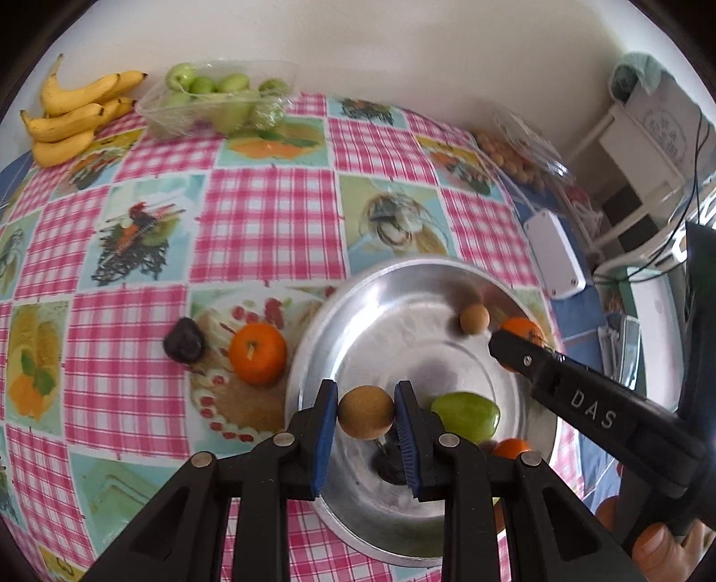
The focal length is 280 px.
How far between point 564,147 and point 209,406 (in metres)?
0.739

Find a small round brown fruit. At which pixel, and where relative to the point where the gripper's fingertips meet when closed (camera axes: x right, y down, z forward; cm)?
(366, 413), offset (0.2, 0.6, -2.0)

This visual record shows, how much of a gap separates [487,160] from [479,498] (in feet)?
1.422

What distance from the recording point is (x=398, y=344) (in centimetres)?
20.5

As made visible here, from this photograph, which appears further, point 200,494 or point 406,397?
point 406,397

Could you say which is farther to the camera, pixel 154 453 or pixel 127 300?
pixel 127 300

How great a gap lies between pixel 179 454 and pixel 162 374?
0.182 ft

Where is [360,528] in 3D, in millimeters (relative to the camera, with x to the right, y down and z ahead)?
(-2, 129, 130)

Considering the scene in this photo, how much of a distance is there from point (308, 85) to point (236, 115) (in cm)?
16.4

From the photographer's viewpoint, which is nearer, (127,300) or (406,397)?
(406,397)

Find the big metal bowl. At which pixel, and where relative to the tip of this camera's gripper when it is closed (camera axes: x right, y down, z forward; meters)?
[358, 313], offset (-0.003, -0.036, 0.058)

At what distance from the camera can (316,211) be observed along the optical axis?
0.742 ft

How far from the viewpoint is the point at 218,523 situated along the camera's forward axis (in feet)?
0.167

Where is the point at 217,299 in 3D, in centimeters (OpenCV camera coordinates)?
(-10.4, -1.1, 17.6)

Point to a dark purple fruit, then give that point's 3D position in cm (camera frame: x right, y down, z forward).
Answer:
(185, 340), at (-10.8, 1.6, 14.2)

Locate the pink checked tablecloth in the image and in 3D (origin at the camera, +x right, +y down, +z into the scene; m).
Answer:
(269, 215), at (-0.079, -0.084, 0.211)

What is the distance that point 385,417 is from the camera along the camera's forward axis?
0.112 meters

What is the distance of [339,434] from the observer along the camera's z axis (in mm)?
169

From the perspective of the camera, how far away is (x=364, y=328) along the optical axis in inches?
7.76

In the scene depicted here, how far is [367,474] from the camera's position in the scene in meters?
0.164

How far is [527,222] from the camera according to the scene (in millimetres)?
315
